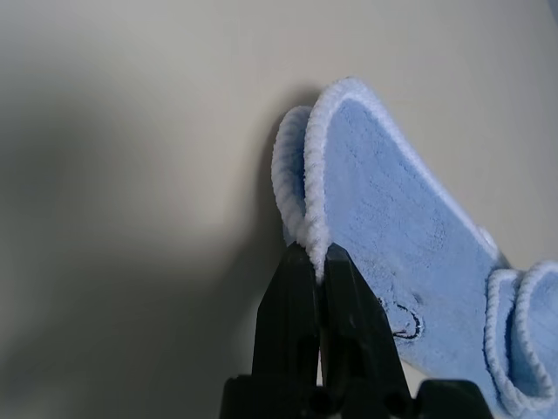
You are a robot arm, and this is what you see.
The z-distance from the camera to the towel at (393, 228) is 166 millimetres.
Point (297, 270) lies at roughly 92 millimetres from the camera.
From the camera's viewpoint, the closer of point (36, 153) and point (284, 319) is point (284, 319).
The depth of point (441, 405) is 57 millimetres.
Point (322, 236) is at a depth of 105 millimetres.
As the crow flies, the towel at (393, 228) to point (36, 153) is 146 millimetres.
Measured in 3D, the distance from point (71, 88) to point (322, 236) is 94 millimetres.
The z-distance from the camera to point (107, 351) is 112 millimetres.
